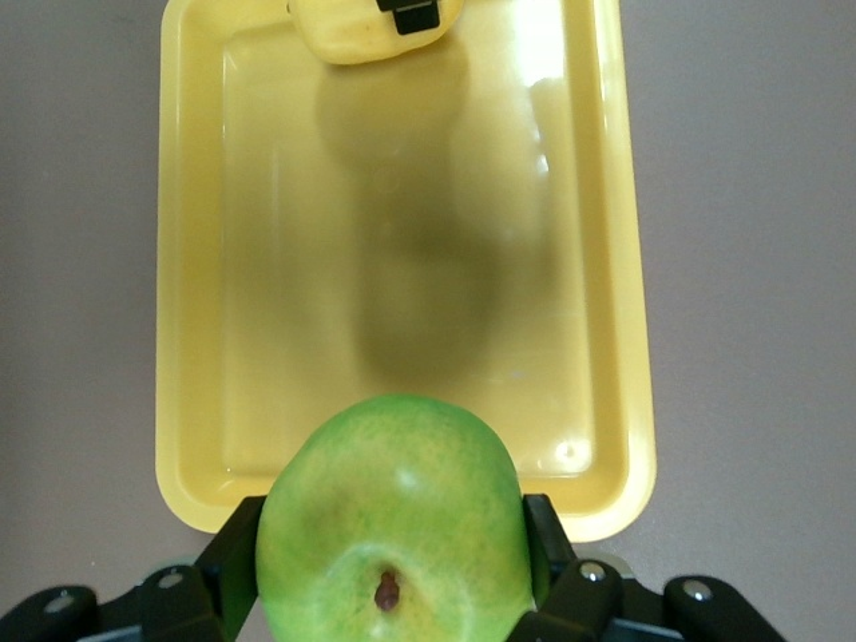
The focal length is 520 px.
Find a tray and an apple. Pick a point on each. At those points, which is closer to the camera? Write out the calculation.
Tray: pixel (408, 224), depth ≈ 30.2 cm
Apple: pixel (391, 538), depth ≈ 12.5 cm
Comparison: 12.5 < 30.2
Answer: apple
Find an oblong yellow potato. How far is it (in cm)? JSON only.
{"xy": [345, 32], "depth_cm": 28.5}
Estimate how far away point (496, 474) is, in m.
0.14
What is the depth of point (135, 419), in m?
0.33
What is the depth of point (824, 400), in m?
0.25
